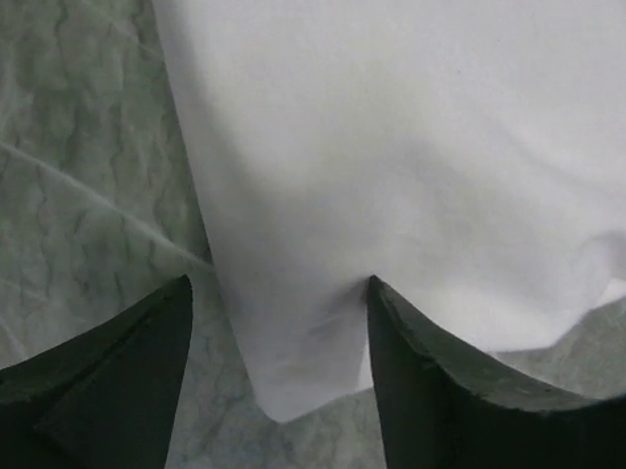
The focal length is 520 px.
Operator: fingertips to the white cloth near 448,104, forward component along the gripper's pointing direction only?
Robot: about 32 millimeters
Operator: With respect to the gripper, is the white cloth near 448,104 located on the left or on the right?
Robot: right
